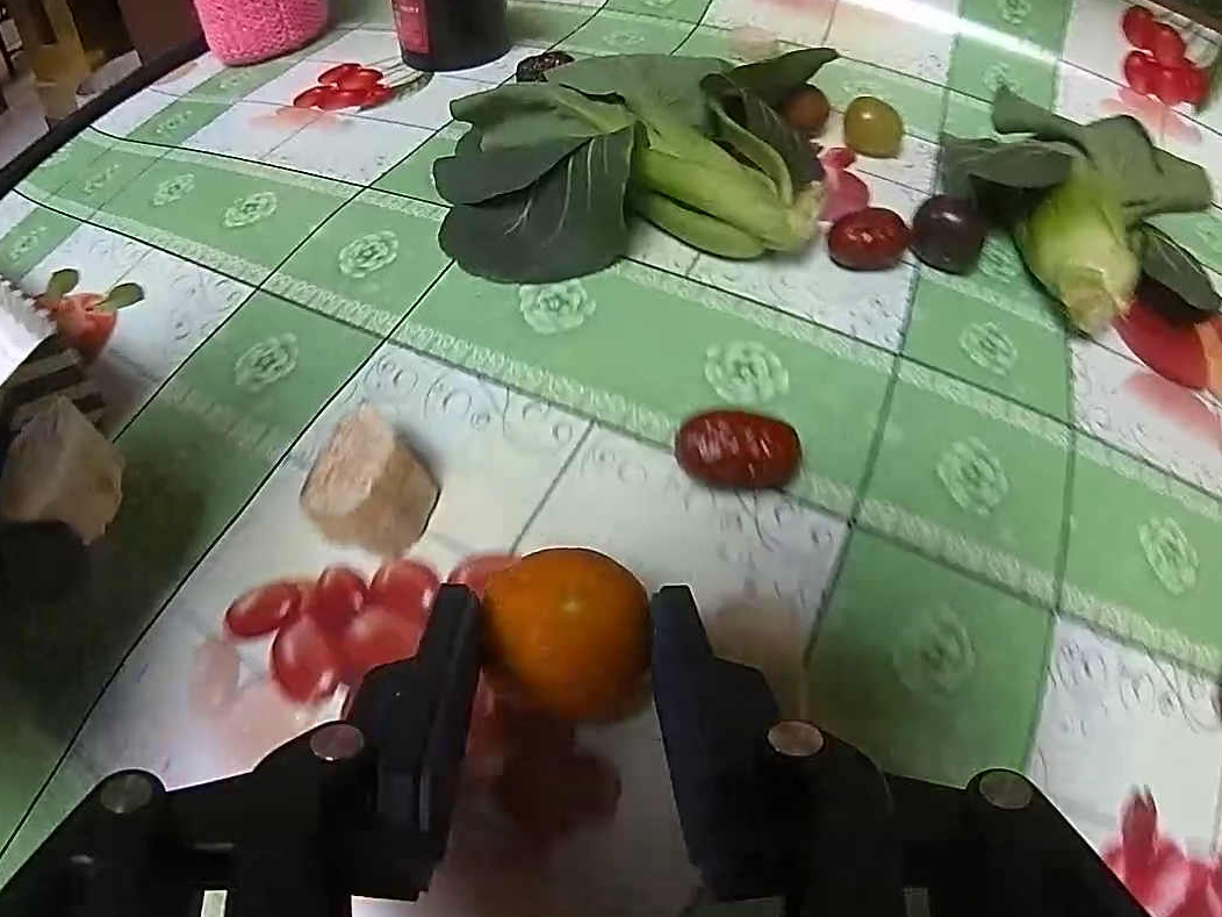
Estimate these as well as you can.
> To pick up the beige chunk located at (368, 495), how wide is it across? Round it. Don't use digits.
One inch.
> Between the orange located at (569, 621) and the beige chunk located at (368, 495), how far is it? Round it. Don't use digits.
Two inches.
